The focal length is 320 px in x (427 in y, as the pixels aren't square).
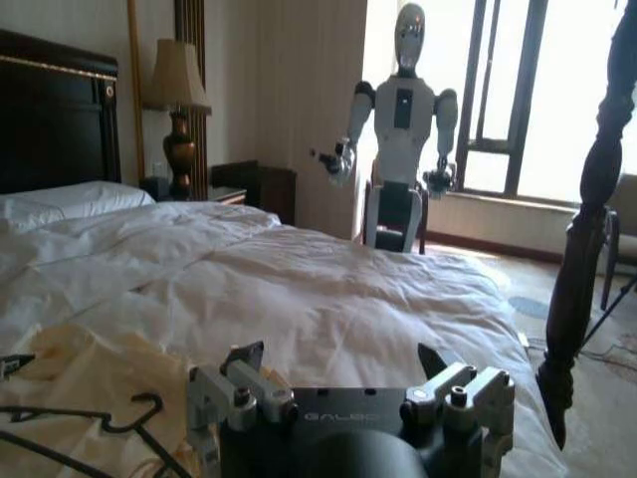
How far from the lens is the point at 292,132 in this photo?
11.269ft

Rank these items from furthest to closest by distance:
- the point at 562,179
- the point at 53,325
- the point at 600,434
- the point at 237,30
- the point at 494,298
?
1. the point at 562,179
2. the point at 237,30
3. the point at 600,434
4. the point at 494,298
5. the point at 53,325

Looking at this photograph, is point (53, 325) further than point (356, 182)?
No

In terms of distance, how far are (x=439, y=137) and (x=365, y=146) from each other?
1905 millimetres

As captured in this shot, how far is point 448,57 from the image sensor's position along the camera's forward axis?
392.8 centimetres

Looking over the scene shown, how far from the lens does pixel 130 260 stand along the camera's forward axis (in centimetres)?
98.3

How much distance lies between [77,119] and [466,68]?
153.54 inches

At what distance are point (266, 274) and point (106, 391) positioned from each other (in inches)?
21.99

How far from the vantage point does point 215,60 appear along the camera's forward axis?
282.4 centimetres

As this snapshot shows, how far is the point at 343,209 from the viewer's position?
3351mm

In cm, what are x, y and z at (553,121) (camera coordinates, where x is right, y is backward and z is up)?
(264.1, -365.3, 105.2)

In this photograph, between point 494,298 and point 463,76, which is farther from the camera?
point 463,76

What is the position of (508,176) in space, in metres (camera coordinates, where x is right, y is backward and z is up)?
(2.221, -3.836, 0.612)

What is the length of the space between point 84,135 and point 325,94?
7.092 ft

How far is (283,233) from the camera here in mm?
1504

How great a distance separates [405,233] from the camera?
173.8cm

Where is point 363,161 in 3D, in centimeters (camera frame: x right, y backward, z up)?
(44.9, -347.4, 67.2)

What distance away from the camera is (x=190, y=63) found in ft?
6.849

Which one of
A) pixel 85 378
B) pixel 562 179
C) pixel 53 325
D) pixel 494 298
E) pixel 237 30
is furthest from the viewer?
pixel 562 179

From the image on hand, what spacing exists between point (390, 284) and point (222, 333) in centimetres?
56.7

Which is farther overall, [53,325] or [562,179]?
[562,179]

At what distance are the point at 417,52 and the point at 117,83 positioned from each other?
1.775 metres

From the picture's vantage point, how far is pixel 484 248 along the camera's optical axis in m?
3.765
